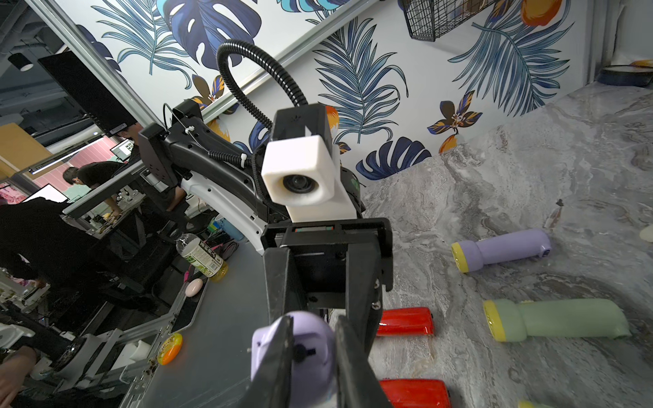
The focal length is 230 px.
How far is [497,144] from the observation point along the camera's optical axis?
20.36 inches

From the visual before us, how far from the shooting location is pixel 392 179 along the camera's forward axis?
63.0 cm

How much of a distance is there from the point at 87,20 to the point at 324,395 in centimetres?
81.0

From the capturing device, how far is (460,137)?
66.5 cm

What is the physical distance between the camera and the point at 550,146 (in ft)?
1.461

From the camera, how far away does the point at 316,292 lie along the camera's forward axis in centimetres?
16.7

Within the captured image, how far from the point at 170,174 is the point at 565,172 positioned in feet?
2.165

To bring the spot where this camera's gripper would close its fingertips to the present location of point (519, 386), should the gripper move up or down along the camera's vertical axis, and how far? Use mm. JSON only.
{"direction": "down", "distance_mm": 148}

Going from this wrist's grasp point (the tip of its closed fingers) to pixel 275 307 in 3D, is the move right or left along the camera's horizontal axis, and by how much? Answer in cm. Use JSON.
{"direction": "left", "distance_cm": 2.4}

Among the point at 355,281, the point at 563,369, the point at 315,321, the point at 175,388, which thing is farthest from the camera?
the point at 175,388

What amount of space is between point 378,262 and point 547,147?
53.4 centimetres

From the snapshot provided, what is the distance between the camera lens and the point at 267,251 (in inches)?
6.14

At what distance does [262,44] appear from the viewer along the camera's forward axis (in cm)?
54.0

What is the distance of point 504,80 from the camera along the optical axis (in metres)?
0.586

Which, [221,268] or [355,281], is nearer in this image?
[355,281]

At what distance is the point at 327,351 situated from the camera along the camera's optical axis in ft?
0.288

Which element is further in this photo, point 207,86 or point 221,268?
point 221,268

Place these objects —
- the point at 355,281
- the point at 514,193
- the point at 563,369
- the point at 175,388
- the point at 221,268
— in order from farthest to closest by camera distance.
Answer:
the point at 221,268 > the point at 175,388 > the point at 514,193 > the point at 563,369 > the point at 355,281

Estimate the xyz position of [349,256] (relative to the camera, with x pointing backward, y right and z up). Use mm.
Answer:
(-141, 21, -32)

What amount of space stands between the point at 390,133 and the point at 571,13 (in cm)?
44.1

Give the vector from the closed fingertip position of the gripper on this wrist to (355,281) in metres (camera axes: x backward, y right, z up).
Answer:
(-0.034, 0.021, 0.008)

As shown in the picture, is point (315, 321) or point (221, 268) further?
point (221, 268)

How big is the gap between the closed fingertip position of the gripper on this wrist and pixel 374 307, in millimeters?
48

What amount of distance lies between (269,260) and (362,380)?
97mm

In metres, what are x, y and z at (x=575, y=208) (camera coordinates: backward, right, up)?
(-0.351, 0.400, -0.012)

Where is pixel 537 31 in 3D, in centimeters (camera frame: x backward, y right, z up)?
(-53.0, 51.5, 36.4)

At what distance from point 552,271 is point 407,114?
1.488ft
